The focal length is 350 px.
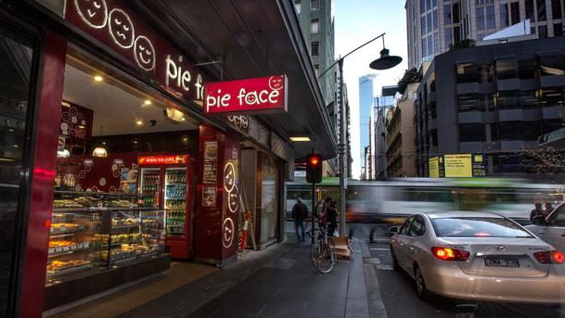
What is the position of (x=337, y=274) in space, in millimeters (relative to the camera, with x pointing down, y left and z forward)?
(2514, -1187, 7677)

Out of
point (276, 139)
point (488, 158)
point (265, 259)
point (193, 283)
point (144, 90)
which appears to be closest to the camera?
point (144, 90)

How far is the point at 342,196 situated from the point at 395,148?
5540 cm

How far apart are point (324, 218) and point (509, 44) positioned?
37.5m

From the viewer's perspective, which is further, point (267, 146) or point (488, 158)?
point (488, 158)

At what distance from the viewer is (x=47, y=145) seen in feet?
11.2

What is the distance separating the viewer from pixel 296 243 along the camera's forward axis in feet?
43.2

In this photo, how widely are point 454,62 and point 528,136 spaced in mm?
10787

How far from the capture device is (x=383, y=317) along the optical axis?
4974mm

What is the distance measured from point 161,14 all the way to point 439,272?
5374mm

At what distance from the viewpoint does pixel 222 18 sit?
5.03 metres

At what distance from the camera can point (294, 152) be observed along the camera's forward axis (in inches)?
651

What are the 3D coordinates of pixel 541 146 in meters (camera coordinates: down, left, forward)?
(-0.27, -5.45, 7.40)

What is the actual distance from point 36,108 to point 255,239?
8.54m

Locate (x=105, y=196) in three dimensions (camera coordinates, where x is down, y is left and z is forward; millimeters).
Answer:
(720, 3442, 6895)

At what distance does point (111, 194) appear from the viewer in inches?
263

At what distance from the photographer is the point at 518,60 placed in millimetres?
36896

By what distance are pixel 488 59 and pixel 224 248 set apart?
40.2 m

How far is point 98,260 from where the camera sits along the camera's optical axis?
5.46m

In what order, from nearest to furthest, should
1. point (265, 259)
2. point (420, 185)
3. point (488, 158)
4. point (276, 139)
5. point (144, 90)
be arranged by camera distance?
point (144, 90)
point (265, 259)
point (276, 139)
point (420, 185)
point (488, 158)

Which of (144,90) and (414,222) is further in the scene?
(414,222)

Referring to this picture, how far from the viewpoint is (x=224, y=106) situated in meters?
5.42

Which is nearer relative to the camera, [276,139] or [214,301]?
[214,301]
